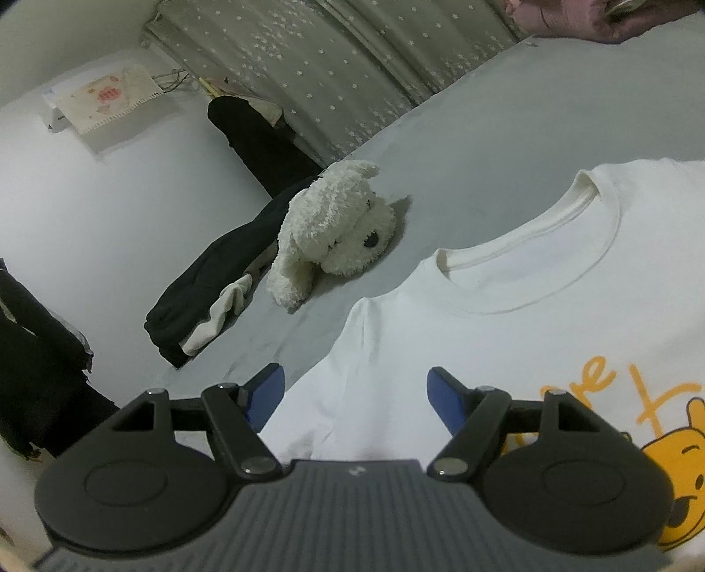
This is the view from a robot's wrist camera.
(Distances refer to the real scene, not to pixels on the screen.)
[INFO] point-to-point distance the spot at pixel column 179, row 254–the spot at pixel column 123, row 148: 83 centimeters.
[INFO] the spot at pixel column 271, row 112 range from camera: 197 centimeters.
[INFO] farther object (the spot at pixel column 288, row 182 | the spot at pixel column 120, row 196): The spot at pixel column 288, row 182.
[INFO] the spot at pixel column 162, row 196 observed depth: 166 centimeters.
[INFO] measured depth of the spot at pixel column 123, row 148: 151 centimeters.
